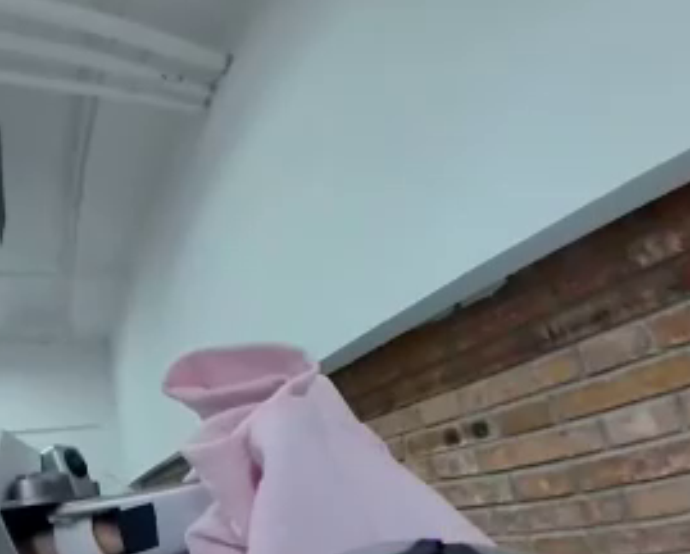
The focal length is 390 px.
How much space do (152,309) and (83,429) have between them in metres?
2.654

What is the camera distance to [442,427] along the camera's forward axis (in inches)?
27.56

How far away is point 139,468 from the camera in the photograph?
284.3cm

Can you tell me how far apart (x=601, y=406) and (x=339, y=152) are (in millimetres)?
704

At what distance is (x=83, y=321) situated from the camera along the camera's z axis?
13.304ft

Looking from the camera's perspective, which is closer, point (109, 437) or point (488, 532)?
point (488, 532)

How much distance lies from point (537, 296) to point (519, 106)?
0.294 meters

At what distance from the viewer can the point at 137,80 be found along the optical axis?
5.116ft

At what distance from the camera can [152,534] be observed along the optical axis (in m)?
0.157

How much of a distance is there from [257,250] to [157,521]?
0.994m

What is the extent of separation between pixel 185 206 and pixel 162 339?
720 millimetres

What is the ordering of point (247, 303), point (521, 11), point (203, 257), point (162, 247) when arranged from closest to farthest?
1. point (521, 11)
2. point (247, 303)
3. point (203, 257)
4. point (162, 247)

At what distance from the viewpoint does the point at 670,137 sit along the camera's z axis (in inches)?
13.11

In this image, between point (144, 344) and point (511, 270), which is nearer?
point (511, 270)

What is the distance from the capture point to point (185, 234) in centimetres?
177.9

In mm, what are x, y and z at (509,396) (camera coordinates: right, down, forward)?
(276, 200, 594)

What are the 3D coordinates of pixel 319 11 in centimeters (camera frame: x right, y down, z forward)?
(-9.7, -74.7, 104.0)

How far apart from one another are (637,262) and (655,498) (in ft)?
1.141

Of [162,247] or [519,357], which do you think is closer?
[519,357]

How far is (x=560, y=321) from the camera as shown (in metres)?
0.540

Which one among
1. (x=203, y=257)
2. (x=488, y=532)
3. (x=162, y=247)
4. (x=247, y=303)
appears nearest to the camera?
(x=488, y=532)

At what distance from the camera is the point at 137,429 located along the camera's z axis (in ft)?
9.321

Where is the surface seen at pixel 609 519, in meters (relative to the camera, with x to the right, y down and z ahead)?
(0.386, 0.356, 0.416)
